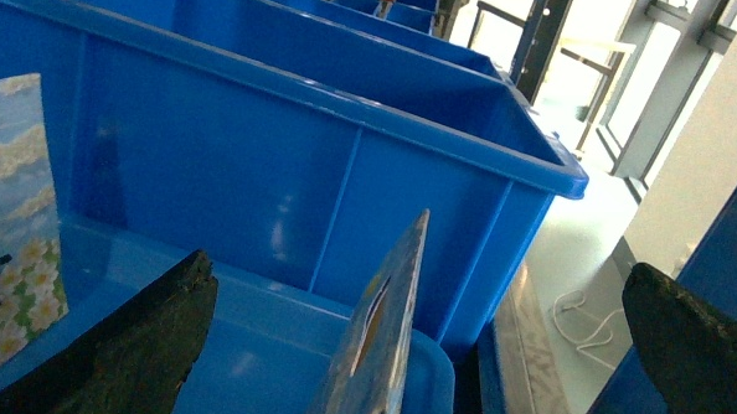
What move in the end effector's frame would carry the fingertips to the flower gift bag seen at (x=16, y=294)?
left by 8.1 in, down by 5.3 in, forward by 4.6 in
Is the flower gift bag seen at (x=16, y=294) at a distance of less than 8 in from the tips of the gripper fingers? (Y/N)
N
